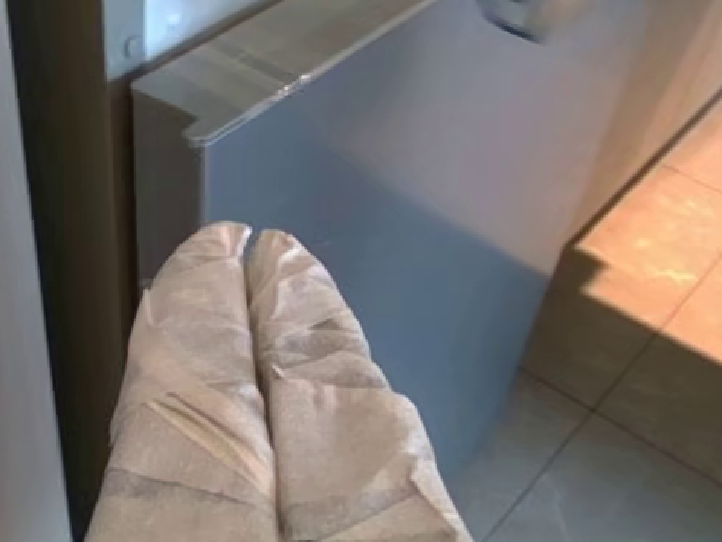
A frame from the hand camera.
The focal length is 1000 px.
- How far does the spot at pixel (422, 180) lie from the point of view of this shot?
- around 67.2 centimetres
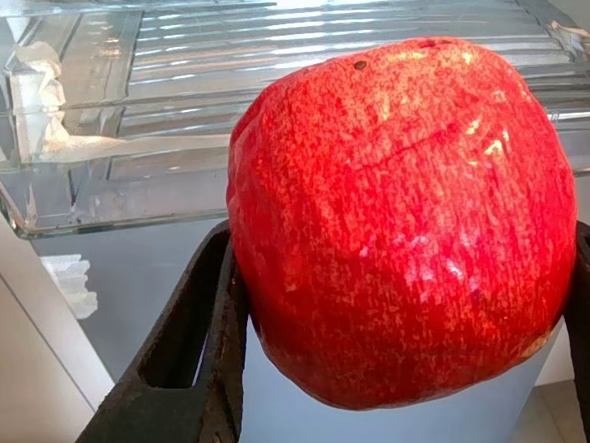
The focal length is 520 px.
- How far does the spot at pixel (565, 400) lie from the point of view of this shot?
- around 100.7 centimetres
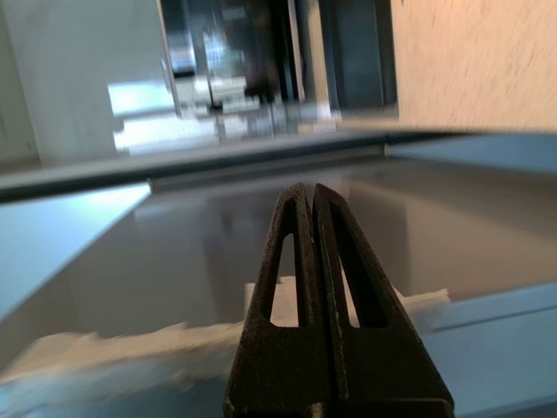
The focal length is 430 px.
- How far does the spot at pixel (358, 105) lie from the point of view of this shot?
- around 60.4 centimetres
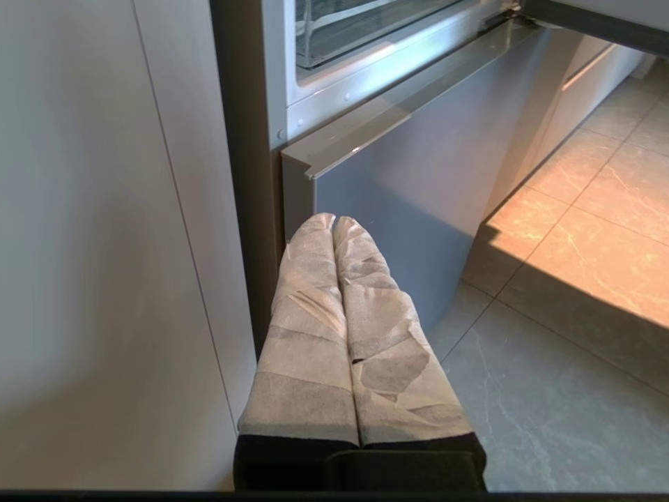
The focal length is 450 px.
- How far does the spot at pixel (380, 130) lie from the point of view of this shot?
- around 50.3 centimetres
